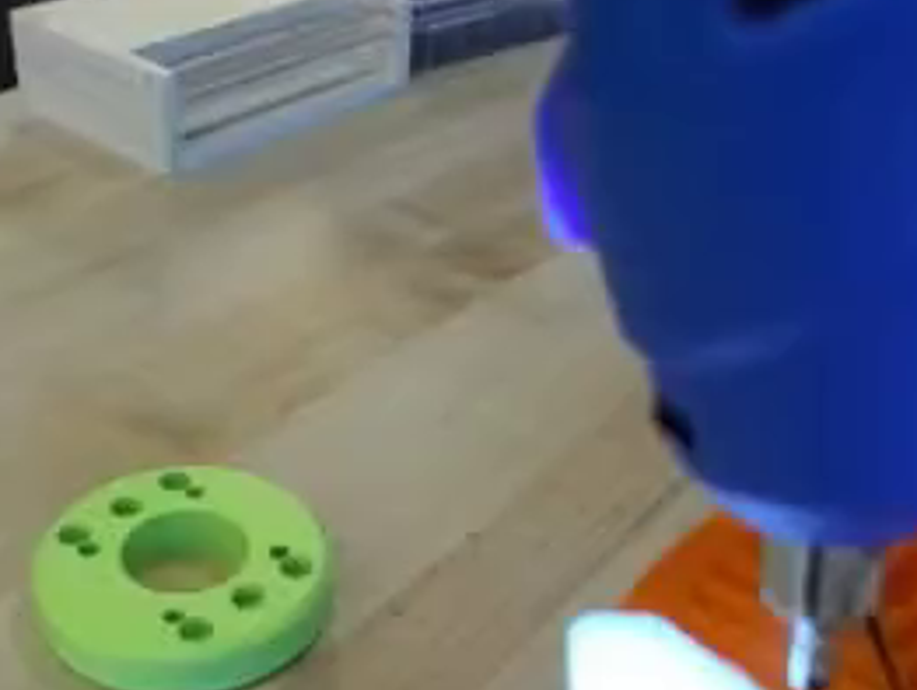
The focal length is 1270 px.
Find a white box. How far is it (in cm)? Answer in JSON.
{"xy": [183, 64], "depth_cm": 61.6}
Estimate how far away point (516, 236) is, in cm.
61.4
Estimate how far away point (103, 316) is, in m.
0.523
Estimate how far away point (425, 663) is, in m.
0.387
